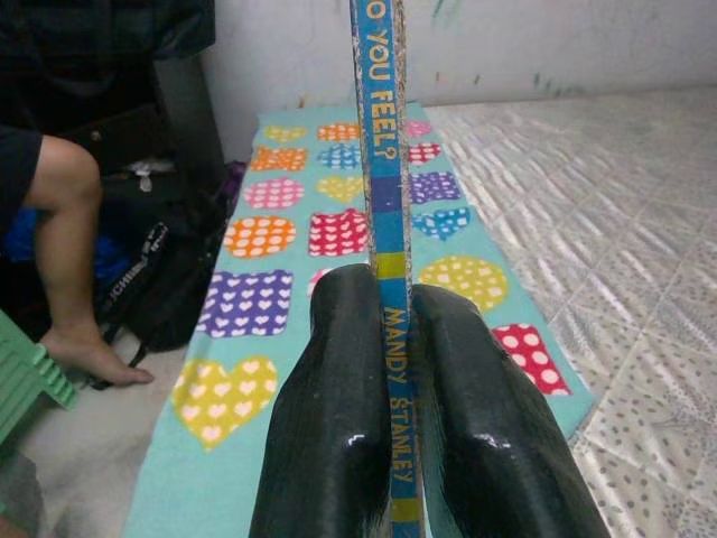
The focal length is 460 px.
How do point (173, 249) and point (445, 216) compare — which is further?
point (173, 249)

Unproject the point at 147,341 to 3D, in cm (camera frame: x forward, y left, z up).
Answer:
(110.0, 52.7, -17.2)

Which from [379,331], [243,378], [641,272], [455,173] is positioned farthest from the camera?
[455,173]

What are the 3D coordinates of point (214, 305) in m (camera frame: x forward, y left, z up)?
(0.628, 0.207, -0.048)

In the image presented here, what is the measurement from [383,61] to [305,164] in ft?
3.12

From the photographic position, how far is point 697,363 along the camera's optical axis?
1.714 feet

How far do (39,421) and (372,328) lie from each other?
45.62 inches

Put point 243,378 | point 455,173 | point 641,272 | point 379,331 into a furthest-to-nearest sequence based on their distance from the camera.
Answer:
point 455,173 > point 641,272 > point 243,378 > point 379,331

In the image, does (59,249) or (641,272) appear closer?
(641,272)

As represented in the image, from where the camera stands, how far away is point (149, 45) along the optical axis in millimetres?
857

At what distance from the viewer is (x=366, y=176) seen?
0.08 m

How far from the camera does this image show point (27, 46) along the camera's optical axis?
845mm

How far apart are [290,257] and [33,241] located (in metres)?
0.53

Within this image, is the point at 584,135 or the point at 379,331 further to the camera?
the point at 584,135

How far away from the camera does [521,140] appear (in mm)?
1090

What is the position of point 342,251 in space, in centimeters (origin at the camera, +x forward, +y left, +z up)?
(73.2, 3.6, 3.0)

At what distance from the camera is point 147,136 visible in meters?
0.98

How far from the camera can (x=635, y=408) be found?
479 millimetres

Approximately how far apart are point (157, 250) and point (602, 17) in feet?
4.41

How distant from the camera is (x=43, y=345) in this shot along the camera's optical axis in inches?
36.25

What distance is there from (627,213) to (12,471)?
123.7 centimetres

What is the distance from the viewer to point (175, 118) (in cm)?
99.8

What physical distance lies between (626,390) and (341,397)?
53.7 centimetres
